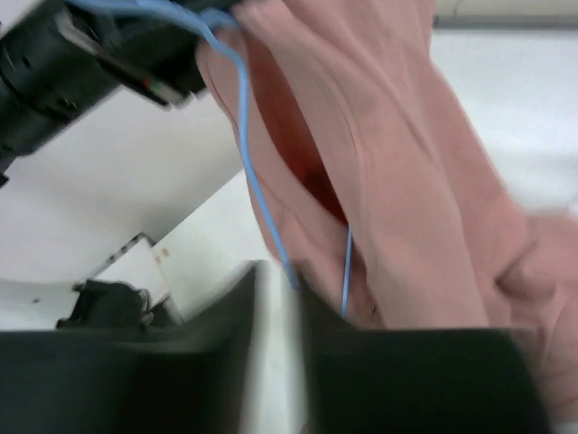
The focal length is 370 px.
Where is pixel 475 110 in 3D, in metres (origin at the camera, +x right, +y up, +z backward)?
(0.264, 0.150, -0.515)

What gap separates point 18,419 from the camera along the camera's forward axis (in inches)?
1.15

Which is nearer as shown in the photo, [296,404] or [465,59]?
[296,404]

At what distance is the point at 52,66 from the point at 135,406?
20.9 cm

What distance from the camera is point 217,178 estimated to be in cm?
76.9

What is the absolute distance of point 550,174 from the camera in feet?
1.301

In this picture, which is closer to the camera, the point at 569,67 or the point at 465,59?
the point at 569,67

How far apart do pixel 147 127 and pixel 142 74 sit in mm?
507

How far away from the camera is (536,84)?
19.32 inches

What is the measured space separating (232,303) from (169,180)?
0.668 m

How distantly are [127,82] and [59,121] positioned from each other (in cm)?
6.8

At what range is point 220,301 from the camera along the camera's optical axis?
0.099m

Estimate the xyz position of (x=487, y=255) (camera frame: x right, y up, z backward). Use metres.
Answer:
(0.170, -0.033, -0.310)

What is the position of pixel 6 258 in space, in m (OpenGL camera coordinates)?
(-0.505, -0.074, -0.645)

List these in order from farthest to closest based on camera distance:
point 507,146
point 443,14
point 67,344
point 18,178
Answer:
point 443,14, point 18,178, point 507,146, point 67,344

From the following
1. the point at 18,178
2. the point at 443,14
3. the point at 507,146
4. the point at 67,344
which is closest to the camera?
the point at 67,344

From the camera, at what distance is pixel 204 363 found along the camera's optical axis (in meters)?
0.068

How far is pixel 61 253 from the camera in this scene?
2.267 ft

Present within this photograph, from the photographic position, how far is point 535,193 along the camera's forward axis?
0.391 m

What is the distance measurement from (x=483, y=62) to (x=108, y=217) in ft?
2.327

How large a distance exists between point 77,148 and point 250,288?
1.992 feet

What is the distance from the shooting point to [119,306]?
0.403 m

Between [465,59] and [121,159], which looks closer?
[465,59]
